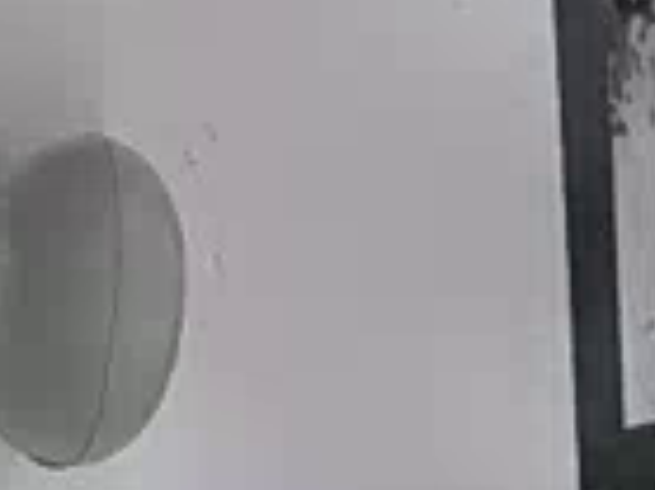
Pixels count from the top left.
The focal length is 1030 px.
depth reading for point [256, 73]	0.32m
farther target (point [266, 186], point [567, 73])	point [567, 73]
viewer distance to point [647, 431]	2.33m
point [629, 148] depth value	2.33m
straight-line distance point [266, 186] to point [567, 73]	1.90m
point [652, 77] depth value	2.44m
